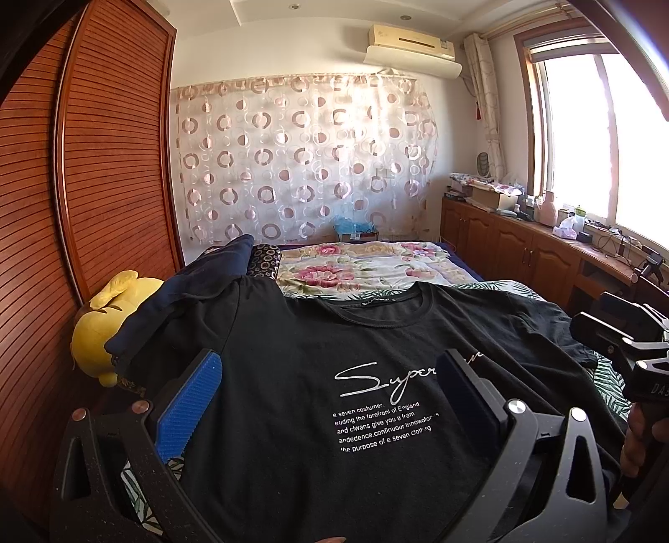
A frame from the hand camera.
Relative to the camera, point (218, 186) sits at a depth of 6 ft.
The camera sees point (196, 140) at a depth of 5 ft.
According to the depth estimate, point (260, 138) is 6 ft from the camera.
